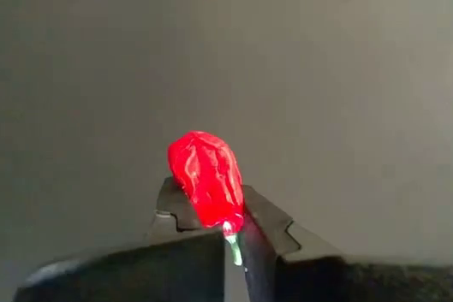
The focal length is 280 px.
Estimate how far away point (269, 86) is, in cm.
25.4
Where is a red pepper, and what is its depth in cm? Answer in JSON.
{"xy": [200, 155], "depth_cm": 9.5}
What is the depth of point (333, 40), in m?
0.278
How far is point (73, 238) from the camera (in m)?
0.200
